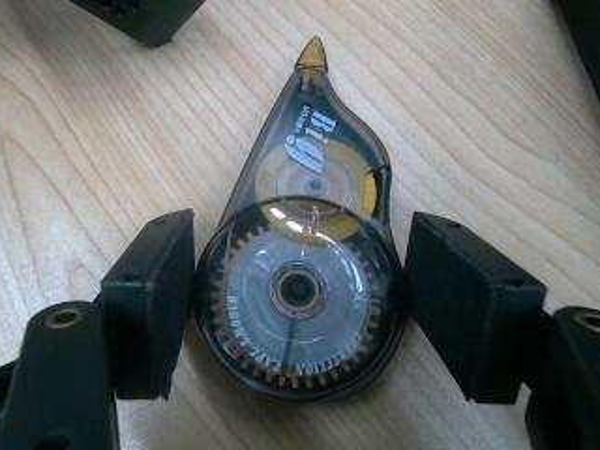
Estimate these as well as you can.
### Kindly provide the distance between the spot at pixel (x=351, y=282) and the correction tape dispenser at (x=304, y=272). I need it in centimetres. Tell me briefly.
approx 0.9 cm

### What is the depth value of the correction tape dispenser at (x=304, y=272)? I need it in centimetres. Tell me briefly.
That's 8.2 cm.

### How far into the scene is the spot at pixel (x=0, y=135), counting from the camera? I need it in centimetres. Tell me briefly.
11.6 cm or so.

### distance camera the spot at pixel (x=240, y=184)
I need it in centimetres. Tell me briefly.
Maybe 9.3 cm.

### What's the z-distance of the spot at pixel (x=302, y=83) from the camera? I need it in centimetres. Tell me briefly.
It's 10.1 cm away.

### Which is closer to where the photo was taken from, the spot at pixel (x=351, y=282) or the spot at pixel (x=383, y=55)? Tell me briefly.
The nearer one is the spot at pixel (x=351, y=282).

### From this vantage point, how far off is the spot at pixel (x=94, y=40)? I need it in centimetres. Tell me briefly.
Close to 13.2 cm.

